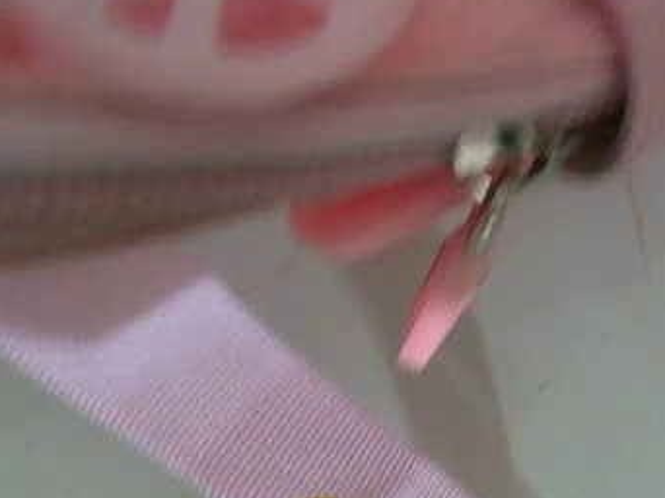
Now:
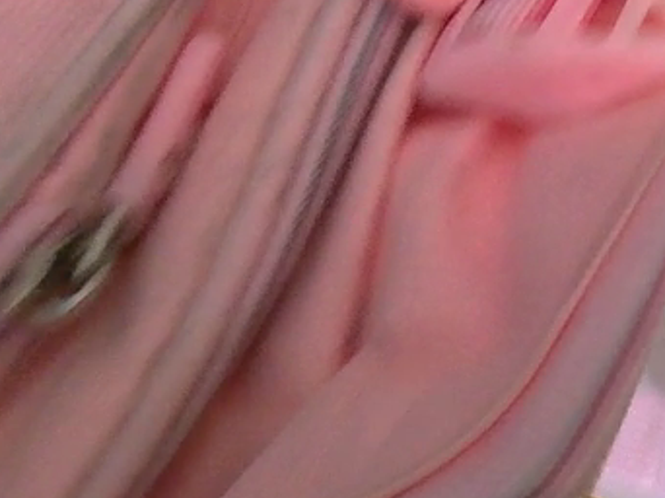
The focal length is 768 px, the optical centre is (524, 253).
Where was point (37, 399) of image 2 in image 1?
out of view
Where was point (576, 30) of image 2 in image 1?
moved
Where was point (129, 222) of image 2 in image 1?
out of view
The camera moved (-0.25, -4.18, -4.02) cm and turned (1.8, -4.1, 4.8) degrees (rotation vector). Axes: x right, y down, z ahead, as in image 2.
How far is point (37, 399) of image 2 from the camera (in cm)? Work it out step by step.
Same point in image 1: out of view, so can't triangulate
Depth ≈ 8.4 cm
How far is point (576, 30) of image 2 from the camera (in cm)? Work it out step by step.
Same point in image 1: it moved, so can't triangulate
Depth ≈ 9.2 cm
